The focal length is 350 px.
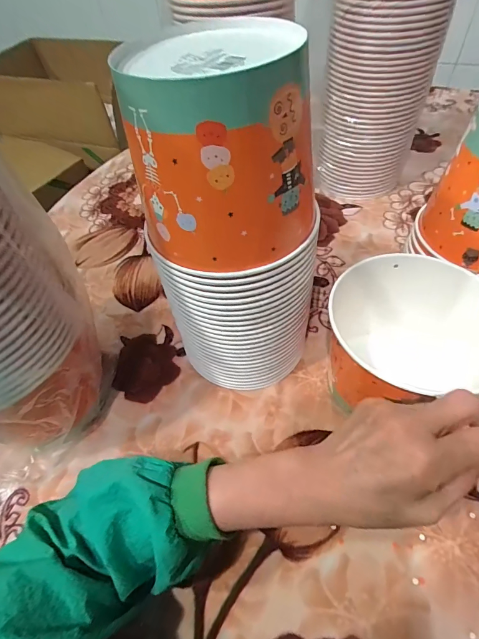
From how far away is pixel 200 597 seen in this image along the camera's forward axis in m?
0.310

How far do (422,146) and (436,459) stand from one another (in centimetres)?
75.2

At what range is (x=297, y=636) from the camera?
29.3cm

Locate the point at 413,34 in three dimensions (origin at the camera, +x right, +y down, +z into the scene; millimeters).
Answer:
(230, -378, 462)

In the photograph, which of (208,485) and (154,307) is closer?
(208,485)

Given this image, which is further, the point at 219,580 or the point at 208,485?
the point at 219,580

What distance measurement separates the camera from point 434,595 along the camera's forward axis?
30.2 cm

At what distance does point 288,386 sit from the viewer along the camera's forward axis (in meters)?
0.432

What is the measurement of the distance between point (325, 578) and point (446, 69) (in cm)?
134.9

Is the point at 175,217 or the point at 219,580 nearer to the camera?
the point at 175,217

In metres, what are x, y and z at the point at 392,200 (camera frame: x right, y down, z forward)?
(0.285, -0.222, 0.648)

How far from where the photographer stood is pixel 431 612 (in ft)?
0.969

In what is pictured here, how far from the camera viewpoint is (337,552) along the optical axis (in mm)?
327

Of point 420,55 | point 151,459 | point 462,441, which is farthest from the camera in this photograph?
point 420,55

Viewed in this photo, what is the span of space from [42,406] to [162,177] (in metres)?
0.232

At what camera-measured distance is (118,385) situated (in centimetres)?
44.5

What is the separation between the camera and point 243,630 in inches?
11.61

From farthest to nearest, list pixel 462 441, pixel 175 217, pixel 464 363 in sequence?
pixel 464 363
pixel 175 217
pixel 462 441

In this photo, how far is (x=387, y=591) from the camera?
30.6 centimetres

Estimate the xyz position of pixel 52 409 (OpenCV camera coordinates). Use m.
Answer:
(-0.179, 0.086, 0.333)

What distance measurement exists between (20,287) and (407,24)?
559mm

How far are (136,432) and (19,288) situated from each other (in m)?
0.216

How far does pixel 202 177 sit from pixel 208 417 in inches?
11.12
